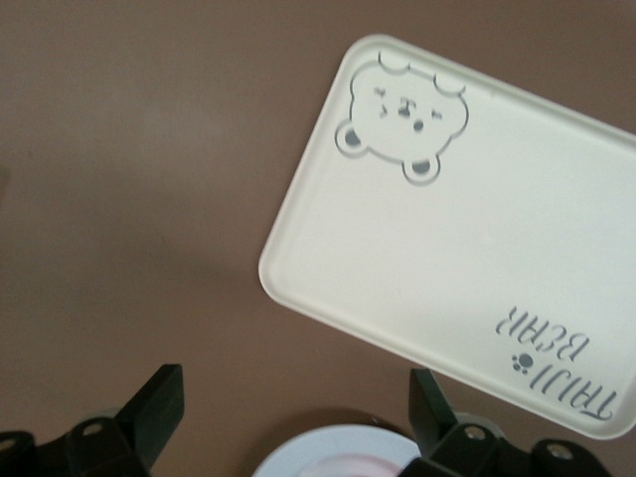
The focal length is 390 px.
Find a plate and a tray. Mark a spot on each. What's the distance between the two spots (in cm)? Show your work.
Plate: at (339, 451), depth ≈ 36.4 cm
Tray: at (453, 229), depth ≈ 36.2 cm
Offset across the image ≈ 23.7 cm
Depth offset = 36.4 − 36.2 = 0.2 cm
Straight-line distance = √(offset across the image² + depth offset²) = √(23.7² + 0.2²) = 23.7 cm
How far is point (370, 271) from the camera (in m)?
0.370
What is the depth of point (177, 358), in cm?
39.2
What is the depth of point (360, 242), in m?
0.369
